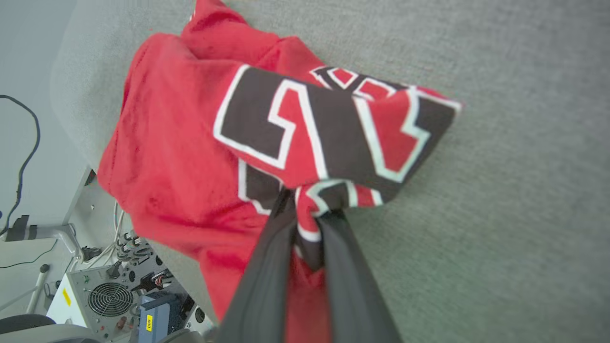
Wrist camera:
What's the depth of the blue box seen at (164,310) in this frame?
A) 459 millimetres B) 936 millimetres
A)
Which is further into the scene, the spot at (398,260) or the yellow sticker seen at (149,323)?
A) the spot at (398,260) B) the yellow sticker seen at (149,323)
B)
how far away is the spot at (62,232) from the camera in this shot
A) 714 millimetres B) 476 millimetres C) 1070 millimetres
C)
